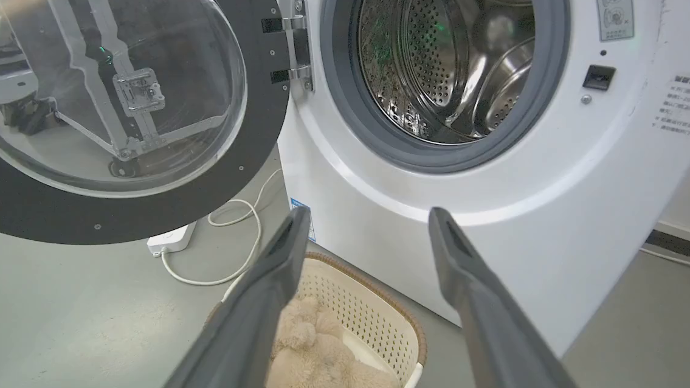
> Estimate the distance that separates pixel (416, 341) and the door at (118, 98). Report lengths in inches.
19.8
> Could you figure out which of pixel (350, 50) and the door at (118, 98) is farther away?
pixel (350, 50)
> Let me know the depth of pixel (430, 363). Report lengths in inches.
20.5
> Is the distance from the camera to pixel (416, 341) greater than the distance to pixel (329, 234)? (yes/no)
No
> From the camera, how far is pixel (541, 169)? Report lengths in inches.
13.3
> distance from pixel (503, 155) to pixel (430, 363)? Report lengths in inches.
15.3
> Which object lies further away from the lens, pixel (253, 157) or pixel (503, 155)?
pixel (253, 157)
